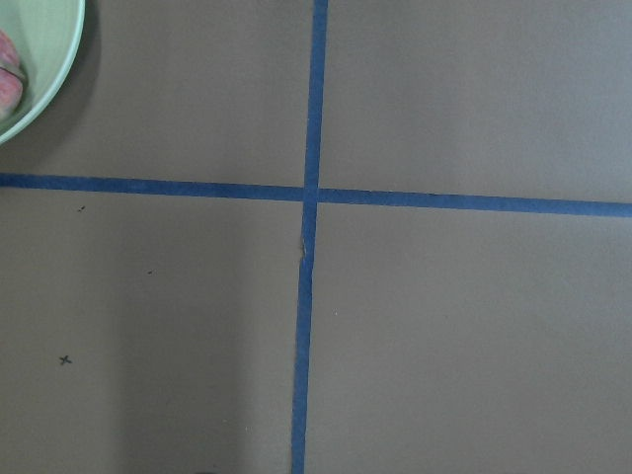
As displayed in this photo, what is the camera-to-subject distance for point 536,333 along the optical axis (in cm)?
33.0

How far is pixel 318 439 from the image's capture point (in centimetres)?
32.6

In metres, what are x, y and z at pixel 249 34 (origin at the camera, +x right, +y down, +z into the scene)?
(-0.048, -0.142, 0.322)

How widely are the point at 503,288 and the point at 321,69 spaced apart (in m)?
0.204

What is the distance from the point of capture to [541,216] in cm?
33.0

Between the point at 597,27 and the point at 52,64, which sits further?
the point at 597,27

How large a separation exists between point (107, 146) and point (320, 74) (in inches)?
6.23

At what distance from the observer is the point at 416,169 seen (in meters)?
0.327

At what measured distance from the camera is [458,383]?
0.329m

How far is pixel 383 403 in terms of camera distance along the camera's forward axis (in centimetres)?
32.7

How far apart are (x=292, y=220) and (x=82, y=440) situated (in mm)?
215

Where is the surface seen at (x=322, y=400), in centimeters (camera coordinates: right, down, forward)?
(0.4, 11.8, 32.6)

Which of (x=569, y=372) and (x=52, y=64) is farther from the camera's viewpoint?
(x=569, y=372)

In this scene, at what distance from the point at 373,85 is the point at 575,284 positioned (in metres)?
0.205

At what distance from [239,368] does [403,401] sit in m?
0.120

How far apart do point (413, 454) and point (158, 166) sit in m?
0.274

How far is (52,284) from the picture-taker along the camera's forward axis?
0.319 meters

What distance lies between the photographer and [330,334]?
0.326m

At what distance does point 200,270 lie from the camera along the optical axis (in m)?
0.323

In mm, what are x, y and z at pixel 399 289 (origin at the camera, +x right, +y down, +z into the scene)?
(59, 39, 327)
